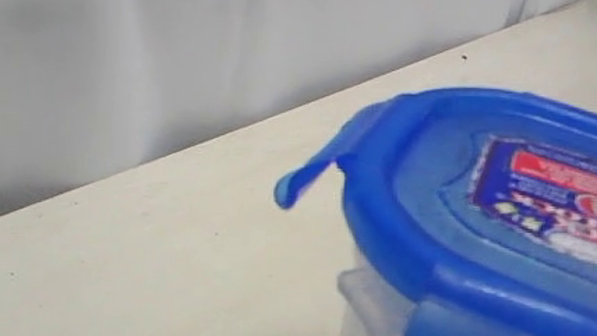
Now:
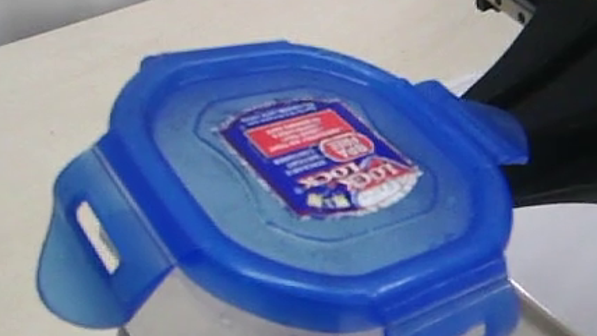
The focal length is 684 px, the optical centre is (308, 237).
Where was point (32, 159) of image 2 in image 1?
[198, 260]
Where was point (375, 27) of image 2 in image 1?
hidden
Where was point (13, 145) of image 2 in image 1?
[180, 247]
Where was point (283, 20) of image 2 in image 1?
hidden
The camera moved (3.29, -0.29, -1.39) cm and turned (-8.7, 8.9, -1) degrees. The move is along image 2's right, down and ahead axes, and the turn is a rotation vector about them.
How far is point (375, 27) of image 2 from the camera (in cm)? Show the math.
Same point in image 1: hidden, so can't triangulate
Estimated depth ~ 59.6 cm
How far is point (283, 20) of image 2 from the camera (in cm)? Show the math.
Same point in image 1: hidden, so can't triangulate
Estimated depth ~ 56.9 cm
